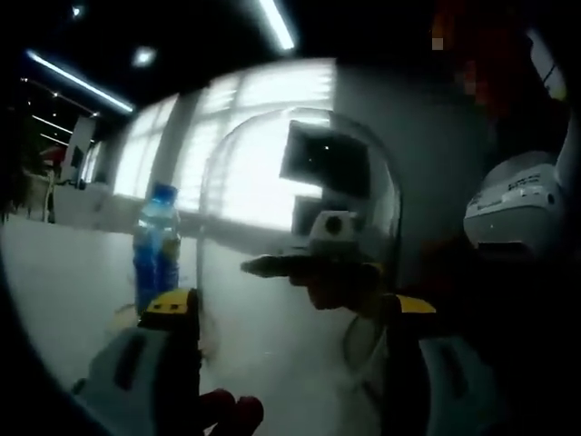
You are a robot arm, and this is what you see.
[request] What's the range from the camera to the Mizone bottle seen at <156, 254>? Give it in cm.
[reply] 18.6 centimetres.
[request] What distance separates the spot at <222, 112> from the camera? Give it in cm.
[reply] 193.6 centimetres.
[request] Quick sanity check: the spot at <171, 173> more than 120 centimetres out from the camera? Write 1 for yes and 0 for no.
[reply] 1
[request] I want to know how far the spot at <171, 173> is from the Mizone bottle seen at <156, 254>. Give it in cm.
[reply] 230.2 centimetres.
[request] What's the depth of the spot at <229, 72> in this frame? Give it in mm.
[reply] 2073 millimetres.
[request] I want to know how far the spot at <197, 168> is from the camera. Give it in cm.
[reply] 186.7 centimetres.
